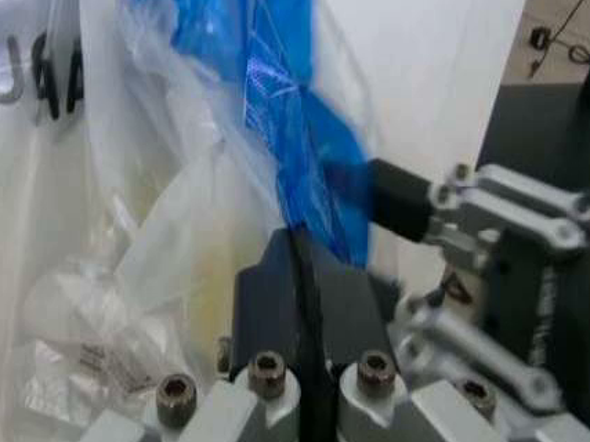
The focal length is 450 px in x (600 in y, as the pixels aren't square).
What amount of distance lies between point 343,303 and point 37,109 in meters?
0.25

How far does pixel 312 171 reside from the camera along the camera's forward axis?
15.1 cm

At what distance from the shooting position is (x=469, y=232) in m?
0.20

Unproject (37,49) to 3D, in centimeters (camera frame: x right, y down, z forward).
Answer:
(-15.7, -7.9, 26.5)

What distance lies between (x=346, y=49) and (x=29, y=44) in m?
0.29

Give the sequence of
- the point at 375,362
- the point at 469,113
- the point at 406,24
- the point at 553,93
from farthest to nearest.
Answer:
the point at 553,93, the point at 469,113, the point at 406,24, the point at 375,362

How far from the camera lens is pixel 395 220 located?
211 millimetres

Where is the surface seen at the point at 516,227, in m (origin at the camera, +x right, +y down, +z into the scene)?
(0.088, 0.002, 0.188)

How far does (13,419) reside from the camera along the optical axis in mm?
322

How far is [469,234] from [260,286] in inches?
4.83

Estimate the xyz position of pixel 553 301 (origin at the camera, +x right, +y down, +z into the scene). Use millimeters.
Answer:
(96, 23, 174)

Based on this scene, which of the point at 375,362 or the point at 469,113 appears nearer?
the point at 375,362

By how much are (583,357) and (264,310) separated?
0.388ft

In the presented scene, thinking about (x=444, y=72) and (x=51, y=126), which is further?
(x=444, y=72)

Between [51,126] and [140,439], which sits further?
[51,126]

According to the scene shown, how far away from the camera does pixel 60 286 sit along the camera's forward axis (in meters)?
0.31

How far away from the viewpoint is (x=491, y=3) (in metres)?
0.57

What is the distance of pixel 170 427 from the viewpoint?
8.3 centimetres

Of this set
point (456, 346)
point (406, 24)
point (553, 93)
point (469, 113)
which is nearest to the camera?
point (456, 346)

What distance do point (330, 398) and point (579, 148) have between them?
1.30 m

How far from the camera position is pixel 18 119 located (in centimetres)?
27.1

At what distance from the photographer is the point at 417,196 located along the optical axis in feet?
0.68
